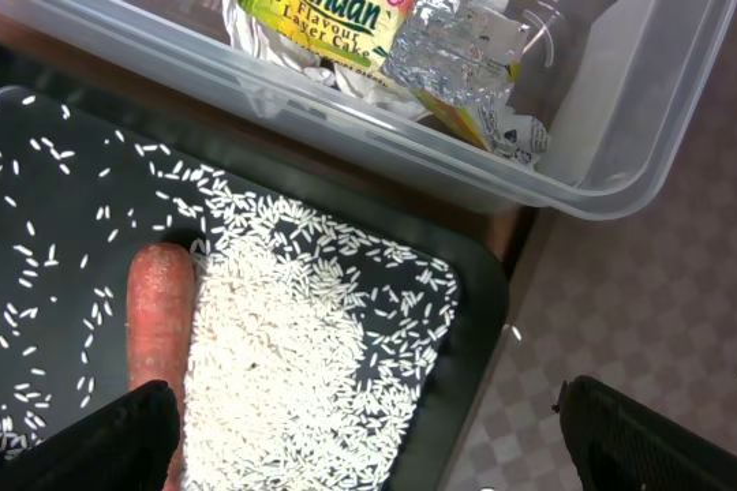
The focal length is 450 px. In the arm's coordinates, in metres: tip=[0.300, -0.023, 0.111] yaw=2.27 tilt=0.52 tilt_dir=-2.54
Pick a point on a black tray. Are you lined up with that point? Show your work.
Black tray: pixel (7, 205)
Going straight down, the gripper lands at: (350, 331)
Offset right in the picture ≈ -0.165 m
Offset up in the picture ≈ 0.059 m
Picture right, in the arm's axes = (cos(yaw), sin(yaw)) = (cos(2.27), sin(2.27)) = (-0.644, 0.765)
Picture up, in the arm's axes = (-sin(yaw), cos(yaw)) = (-0.765, -0.644)
Move = offset right × picture right + offset up × picture up = -0.165 × (-0.644, 0.765) + 0.059 × (-0.765, -0.644) = (0.061, -0.164) m
Goal = tip + move = (0.300, -0.023) + (0.061, -0.164) = (0.361, -0.187) m
Distance to move = √(0.061² + (-0.164)²) = 0.175 m
Lined up (within 0.02 m)? 0.175 ≥ 0.02, so no
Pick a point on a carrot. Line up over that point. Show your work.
Carrot: pixel (159, 321)
Going straight down, the gripper lands at: (350, 331)
Offset right in the picture ≈ -0.082 m
Offset up in the picture ≈ 0.007 m
Picture right, in the arm's axes = (cos(yaw), sin(yaw)) = (cos(2.27), sin(2.27)) = (-0.644, 0.765)
Picture up, in the arm's axes = (-sin(yaw), cos(yaw)) = (-0.765, -0.644)
Move = offset right × picture right + offset up × picture up = -0.082 × (-0.644, 0.765) + 0.007 × (-0.765, -0.644) = (0.047, -0.067) m
Goal = tip + move = (0.300, -0.023) + (0.047, -0.067) = (0.347, -0.090) m
Distance to move = √(0.047² + (-0.067)²) = 0.082 m
Lined up to begin with (within 0.02 m)? 0.082 ≥ 0.02, so no
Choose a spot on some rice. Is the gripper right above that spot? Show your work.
Rice: pixel (295, 356)
Going straight down, the gripper lands at: (350, 331)
Offset right in the picture ≈ -0.026 m
Offset up in the picture ≈ -0.011 m
Picture right, in the arm's axes = (cos(yaw), sin(yaw)) = (cos(2.27), sin(2.27)) = (-0.644, 0.765)
Picture up, in the arm's axes = (-sin(yaw), cos(yaw)) = (-0.765, -0.644)
Move = offset right × picture right + offset up × picture up = -0.026 × (-0.644, 0.765) + (-0.011) × (-0.765, -0.644) = (0.025, -0.013) m
Goal = tip + move = (0.300, -0.023) + (0.025, -0.013) = (0.325, -0.036) m
Distance to move = √(0.025² + (-0.013)²) = 0.028 m
Lined up (within 0.02 m)? 0.028 ≥ 0.02, so no
